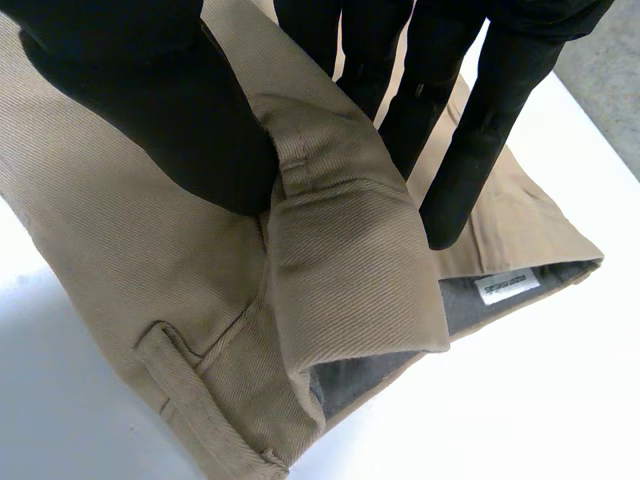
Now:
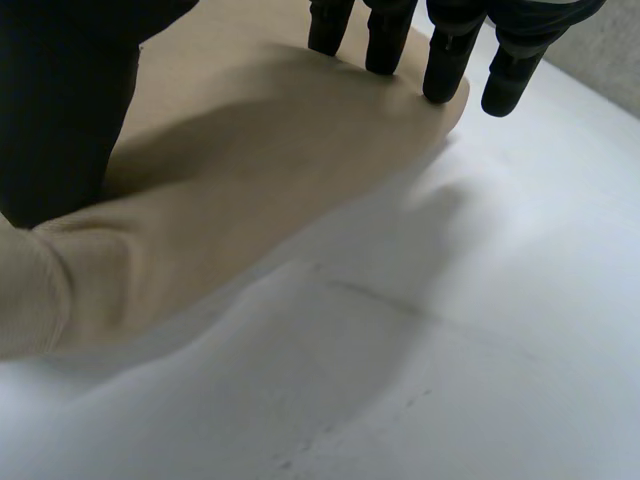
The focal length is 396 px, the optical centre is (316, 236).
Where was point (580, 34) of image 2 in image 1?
[580, 51]
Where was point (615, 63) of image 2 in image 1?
[598, 83]
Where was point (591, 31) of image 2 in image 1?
[589, 52]
